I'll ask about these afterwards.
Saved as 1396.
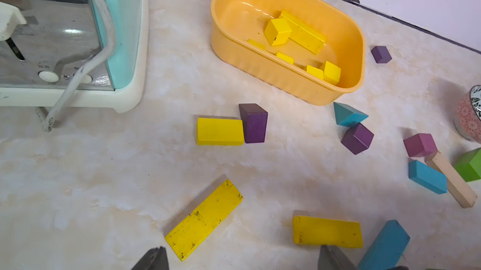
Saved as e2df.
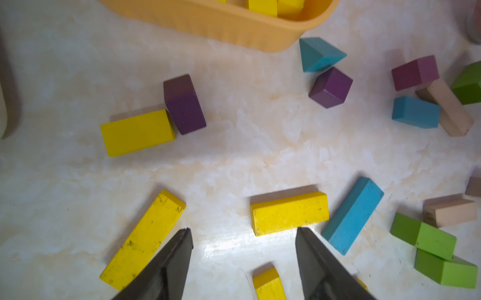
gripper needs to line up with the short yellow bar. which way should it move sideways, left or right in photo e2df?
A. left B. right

A

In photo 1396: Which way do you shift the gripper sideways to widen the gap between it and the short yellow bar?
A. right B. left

B

